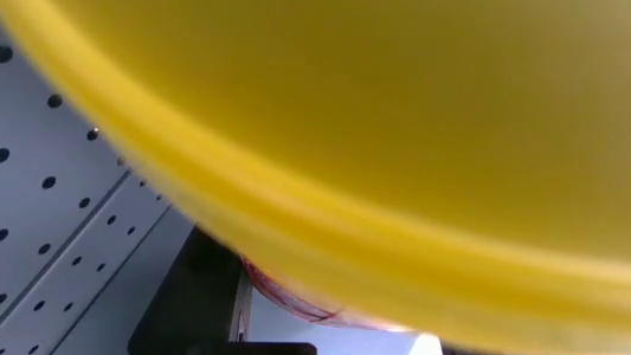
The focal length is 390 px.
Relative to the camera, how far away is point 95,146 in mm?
157

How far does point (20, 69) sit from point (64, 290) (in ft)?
0.393

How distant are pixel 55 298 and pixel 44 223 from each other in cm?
5.3

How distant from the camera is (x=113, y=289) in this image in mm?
214

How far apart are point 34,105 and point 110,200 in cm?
6.9

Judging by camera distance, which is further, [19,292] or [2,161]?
[19,292]

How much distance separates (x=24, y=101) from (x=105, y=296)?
0.434 ft

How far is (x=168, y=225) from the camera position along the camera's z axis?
229 mm

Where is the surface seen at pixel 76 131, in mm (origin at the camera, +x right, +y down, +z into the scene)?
(-91, -17, 145)

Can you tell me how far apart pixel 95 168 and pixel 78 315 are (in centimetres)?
9.7

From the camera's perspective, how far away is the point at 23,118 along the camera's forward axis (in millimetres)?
123

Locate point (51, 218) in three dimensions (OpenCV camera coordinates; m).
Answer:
(-0.109, 0.017, 0.156)

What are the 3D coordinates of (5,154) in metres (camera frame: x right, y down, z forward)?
(-0.102, -0.008, 0.124)

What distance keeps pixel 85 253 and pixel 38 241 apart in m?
0.032

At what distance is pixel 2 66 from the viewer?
0.358 ft

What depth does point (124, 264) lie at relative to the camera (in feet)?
0.719

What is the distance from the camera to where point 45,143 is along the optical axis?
13.5 centimetres

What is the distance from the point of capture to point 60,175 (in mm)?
149

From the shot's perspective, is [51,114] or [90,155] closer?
[51,114]

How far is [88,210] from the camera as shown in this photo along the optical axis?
6.79 inches
